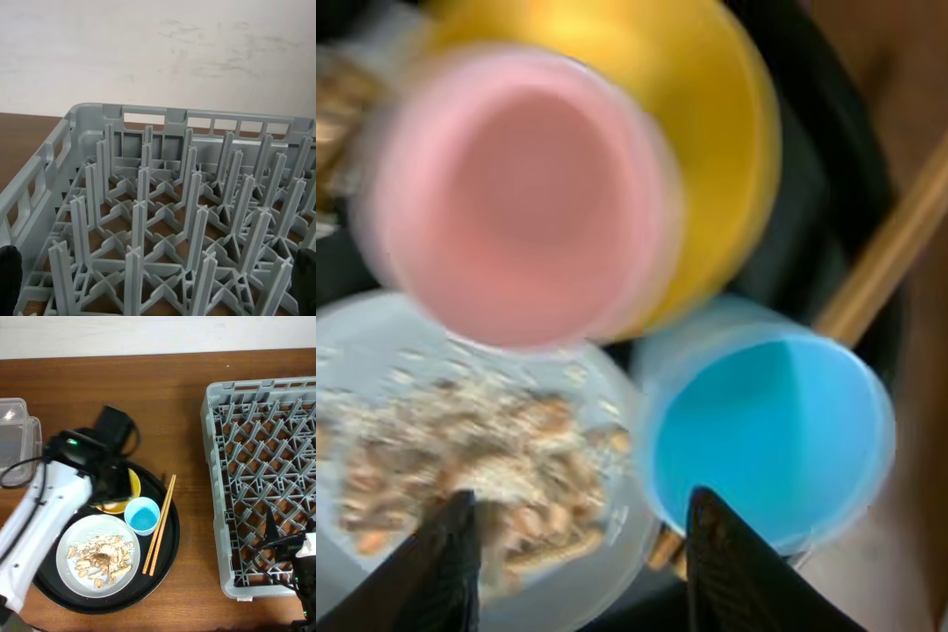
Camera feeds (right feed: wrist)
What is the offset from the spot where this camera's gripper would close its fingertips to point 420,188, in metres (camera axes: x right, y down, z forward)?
(-0.045, -0.066, 0.045)

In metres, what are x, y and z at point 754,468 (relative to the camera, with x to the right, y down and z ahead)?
(0.046, 0.057, 0.219)

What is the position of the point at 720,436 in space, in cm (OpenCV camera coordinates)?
(3.6, 5.0, 24.0)

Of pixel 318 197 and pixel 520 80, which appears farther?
pixel 318 197

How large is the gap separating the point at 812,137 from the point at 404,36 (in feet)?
0.50

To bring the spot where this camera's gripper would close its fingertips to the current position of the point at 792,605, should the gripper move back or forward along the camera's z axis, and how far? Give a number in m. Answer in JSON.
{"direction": "back", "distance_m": 0.035}

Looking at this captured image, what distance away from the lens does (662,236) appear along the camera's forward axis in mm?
148

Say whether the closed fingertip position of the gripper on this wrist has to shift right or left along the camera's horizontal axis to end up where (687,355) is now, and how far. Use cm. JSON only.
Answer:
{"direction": "right", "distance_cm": 2.5}

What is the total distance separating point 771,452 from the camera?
0.22 m

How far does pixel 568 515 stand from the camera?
0.26m

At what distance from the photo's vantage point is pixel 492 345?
14.9 centimetres

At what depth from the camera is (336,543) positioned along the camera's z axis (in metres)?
0.26

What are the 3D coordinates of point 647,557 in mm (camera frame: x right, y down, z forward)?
(7, 119, 281)

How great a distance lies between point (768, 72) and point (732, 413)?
0.14m

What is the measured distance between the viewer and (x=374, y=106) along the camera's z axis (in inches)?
6.92

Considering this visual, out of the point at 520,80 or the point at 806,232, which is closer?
the point at 520,80

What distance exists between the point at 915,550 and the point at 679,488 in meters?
0.18

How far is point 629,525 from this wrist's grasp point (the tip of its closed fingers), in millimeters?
184

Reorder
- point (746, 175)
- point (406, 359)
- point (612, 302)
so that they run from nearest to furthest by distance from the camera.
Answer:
1. point (612, 302)
2. point (746, 175)
3. point (406, 359)

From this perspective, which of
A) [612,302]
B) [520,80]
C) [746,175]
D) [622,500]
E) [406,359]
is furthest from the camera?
[622,500]

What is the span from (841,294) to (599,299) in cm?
11.8

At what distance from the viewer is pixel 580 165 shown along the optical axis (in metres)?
0.21

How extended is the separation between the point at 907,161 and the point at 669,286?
0.12 metres

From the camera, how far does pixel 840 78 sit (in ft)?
0.68

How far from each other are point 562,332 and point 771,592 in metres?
0.10

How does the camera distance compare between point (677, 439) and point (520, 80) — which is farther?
point (677, 439)

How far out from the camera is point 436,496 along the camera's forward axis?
231mm
